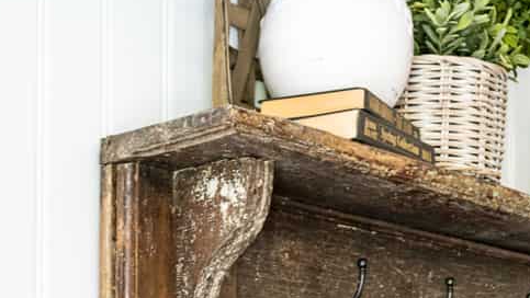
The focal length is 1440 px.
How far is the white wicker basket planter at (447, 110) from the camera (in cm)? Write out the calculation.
Edge pixels: (453, 55), (453, 171)
Actual span ≈ 15.0 cm
Apparent span = 171 - 55 = 116 px
Depth = focal length · actual span / apparent span = 1440 · 15.0 / 116 = 186.2 cm
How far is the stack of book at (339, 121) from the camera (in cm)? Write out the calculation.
Edge pixels: (259, 101), (434, 154)
Actual span ≈ 20.8 cm
Apparent span = √((434 - 259)² + (154 - 101)²) = 183 px
Depth = focal length · actual span / apparent span = 1440 · 20.8 / 183 = 163.7 cm
